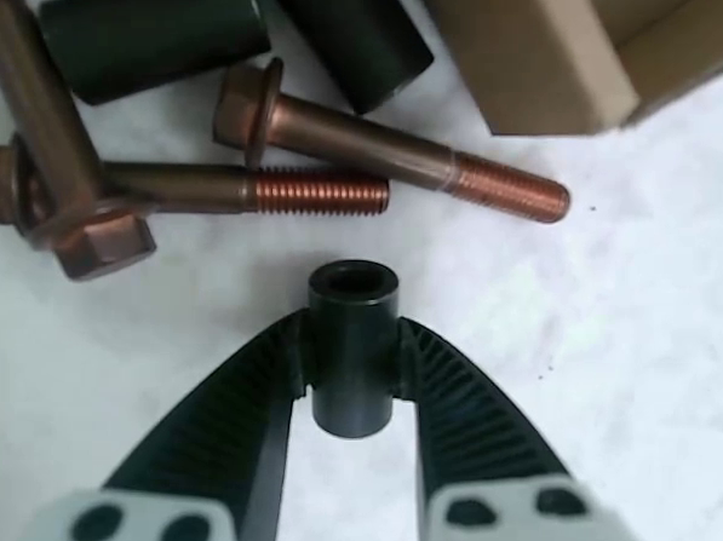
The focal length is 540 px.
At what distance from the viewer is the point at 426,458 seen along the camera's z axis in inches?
3.36

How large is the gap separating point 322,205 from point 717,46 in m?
0.072

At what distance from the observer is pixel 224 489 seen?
0.081 m

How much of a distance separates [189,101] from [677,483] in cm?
15.5

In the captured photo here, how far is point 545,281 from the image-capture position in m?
0.127

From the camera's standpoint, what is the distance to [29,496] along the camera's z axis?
120 millimetres

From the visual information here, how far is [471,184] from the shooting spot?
0.364 ft

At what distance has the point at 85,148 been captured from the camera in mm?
87

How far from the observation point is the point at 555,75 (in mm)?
77

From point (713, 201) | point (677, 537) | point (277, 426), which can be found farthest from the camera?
point (677, 537)

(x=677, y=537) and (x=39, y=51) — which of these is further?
(x=677, y=537)

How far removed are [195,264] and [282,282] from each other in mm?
18

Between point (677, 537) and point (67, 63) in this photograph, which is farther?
point (677, 537)

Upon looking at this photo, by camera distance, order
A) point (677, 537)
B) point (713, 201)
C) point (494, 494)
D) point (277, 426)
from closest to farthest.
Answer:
point (494, 494) < point (277, 426) < point (713, 201) < point (677, 537)

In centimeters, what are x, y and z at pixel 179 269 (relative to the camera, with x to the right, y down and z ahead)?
(-3.7, 0.0, 11.4)

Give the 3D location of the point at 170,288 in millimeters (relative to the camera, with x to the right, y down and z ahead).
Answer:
(-40, 4, 115)

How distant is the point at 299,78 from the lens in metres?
0.109

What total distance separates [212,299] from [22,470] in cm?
5.5

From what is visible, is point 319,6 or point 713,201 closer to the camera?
point 319,6

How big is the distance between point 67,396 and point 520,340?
0.330ft

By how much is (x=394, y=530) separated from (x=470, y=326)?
0.055m

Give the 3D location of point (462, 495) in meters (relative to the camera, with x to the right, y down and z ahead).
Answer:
(0.014, 0.031, 0.075)

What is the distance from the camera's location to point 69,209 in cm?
8.4
